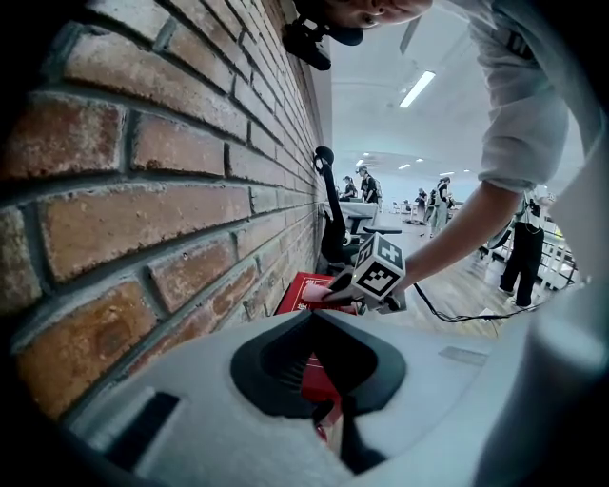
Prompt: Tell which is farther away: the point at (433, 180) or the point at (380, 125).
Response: point at (433, 180)

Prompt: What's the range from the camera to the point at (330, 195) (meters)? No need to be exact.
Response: 0.91

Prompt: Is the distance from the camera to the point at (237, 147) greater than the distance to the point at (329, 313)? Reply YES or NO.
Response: YES

